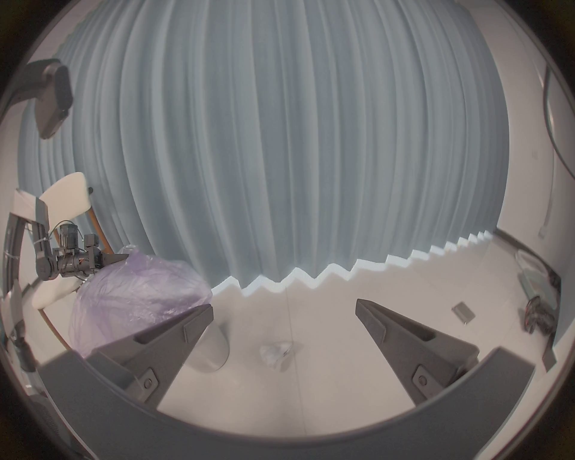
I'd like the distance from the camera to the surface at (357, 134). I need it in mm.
500mm
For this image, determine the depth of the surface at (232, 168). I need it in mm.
575mm
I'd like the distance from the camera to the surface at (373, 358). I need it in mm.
392mm
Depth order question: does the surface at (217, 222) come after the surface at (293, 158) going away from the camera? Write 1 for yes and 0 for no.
1
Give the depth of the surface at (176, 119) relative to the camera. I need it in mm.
452mm
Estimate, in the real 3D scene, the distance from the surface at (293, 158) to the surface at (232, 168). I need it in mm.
245mm
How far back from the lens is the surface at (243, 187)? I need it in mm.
625mm
